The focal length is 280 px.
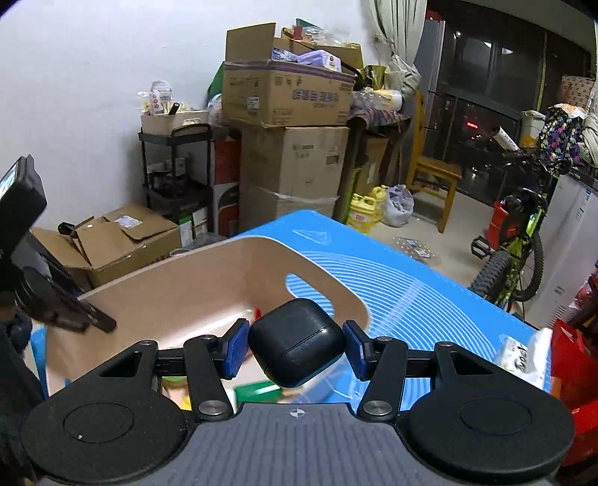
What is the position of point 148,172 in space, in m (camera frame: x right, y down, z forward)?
(-0.687, -0.414, 1.096)

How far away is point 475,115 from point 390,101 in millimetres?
1661

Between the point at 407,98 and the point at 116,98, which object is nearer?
the point at 116,98

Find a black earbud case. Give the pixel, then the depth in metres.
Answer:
(296, 342), 0.122 metres

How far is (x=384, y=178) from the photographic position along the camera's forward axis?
5.719 feet

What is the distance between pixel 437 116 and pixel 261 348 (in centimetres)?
275.1

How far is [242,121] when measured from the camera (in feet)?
2.842

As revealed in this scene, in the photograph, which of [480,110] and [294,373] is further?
[480,110]

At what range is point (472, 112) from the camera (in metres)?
2.161

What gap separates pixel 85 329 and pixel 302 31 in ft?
5.903

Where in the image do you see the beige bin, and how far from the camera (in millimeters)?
[179,288], 313 millimeters

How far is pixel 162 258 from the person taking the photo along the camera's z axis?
0.976 meters

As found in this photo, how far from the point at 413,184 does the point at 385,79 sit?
76.4 centimetres

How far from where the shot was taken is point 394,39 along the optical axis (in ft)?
4.228

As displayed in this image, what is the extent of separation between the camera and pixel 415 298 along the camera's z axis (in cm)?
46.9

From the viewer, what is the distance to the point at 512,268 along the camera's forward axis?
67.4 cm

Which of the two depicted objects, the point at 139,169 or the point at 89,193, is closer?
the point at 89,193

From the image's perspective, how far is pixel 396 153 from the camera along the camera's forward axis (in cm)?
169.0

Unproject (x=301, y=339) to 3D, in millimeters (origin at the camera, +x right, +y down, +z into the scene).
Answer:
(1, 34, 123)
